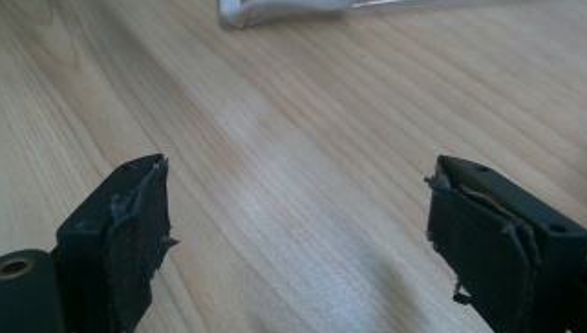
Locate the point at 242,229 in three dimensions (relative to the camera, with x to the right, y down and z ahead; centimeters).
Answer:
(-1.7, 2.1, 13.2)

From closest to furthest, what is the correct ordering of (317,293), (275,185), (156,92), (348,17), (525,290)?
(525,290)
(317,293)
(275,185)
(156,92)
(348,17)

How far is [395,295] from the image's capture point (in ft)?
0.398

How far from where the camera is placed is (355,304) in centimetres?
12.0

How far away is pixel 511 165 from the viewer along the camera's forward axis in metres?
0.148

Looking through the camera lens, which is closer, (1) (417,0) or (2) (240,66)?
(2) (240,66)

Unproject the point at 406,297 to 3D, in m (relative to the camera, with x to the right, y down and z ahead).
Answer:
(0.033, 0.039, 0.121)

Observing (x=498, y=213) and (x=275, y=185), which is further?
(x=275, y=185)

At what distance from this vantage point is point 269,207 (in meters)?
0.136

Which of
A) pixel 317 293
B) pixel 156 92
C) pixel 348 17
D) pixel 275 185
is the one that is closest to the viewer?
pixel 317 293

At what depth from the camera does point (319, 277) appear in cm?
12.4

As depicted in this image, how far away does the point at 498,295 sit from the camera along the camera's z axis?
77mm

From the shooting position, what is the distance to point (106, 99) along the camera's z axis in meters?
0.162

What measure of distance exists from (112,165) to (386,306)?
4.19 inches

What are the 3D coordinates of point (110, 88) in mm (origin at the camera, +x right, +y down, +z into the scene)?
(-79, -34, 165)

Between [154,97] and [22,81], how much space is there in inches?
2.49

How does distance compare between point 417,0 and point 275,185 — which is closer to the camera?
point 275,185

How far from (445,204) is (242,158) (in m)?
0.078

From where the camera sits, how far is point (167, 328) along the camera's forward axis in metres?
0.114

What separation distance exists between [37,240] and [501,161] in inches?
6.48

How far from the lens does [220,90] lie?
6.50 inches

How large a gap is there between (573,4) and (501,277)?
18.4 centimetres
